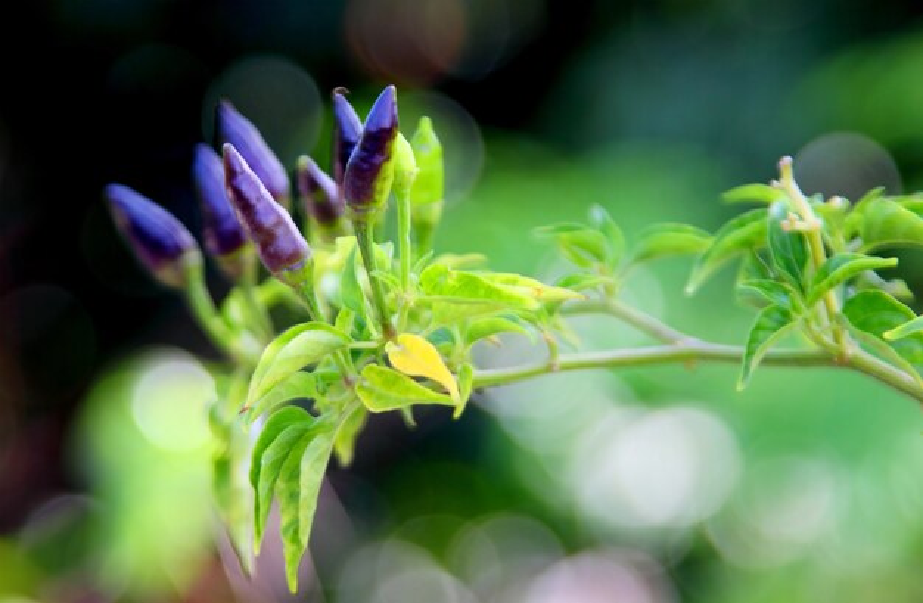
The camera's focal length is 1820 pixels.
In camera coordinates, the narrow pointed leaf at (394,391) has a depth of 13.1 inches.
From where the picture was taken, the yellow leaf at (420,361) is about 13.1 inches away.
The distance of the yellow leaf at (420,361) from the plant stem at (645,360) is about 2.2 inches.
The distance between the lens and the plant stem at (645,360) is 14.4 inches.
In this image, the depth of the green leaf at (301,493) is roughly 13.4 inches.
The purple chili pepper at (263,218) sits 13.4 inches from the camera.
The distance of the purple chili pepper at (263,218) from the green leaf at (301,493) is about 2.0 inches.
